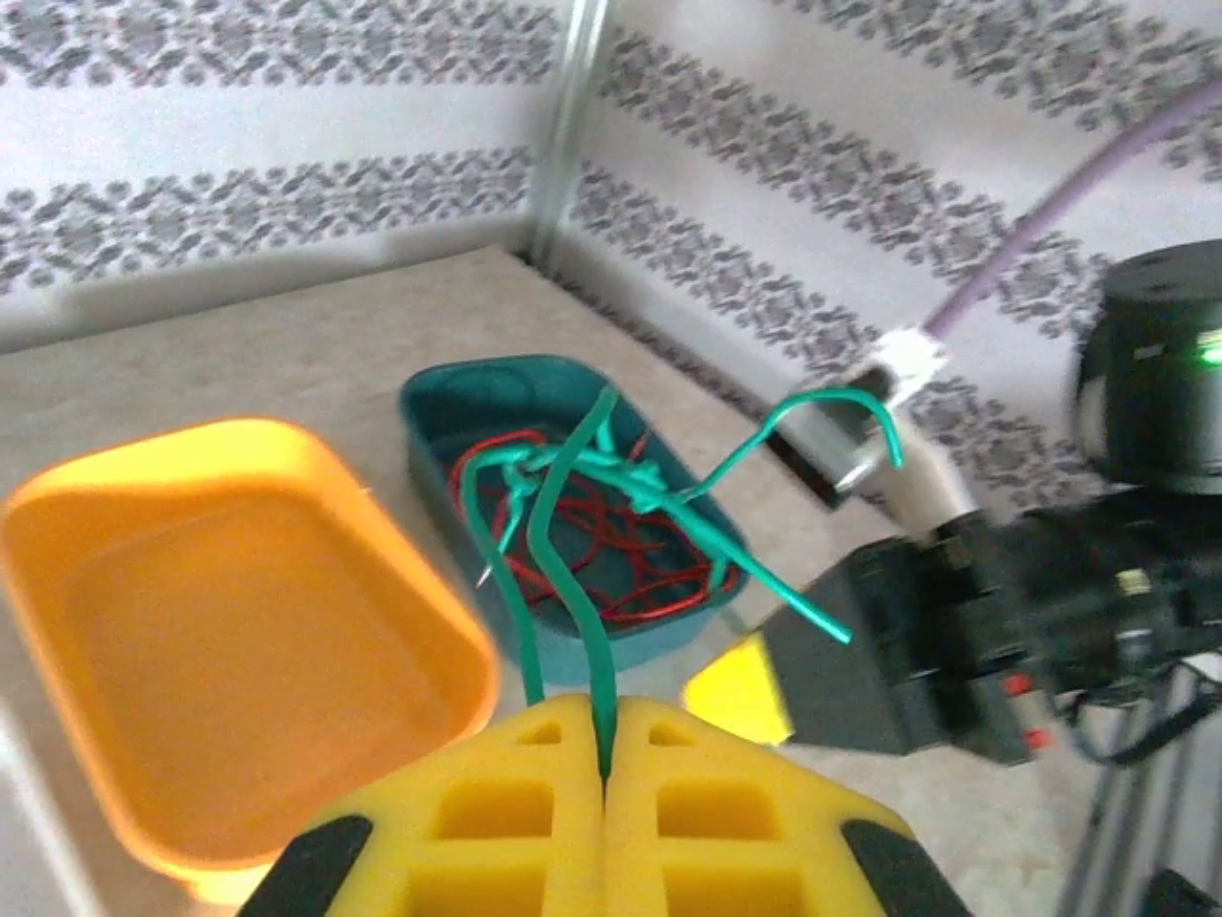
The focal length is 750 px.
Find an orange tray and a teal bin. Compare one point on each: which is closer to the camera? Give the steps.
Orange tray: pixel (249, 648), depth ≈ 39.4 cm
Teal bin: pixel (455, 405), depth ≈ 54.0 cm
Comparison: 39.4 < 54.0
Closer: orange tray
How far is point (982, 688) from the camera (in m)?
0.20
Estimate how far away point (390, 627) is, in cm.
42.0
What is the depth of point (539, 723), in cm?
8.3
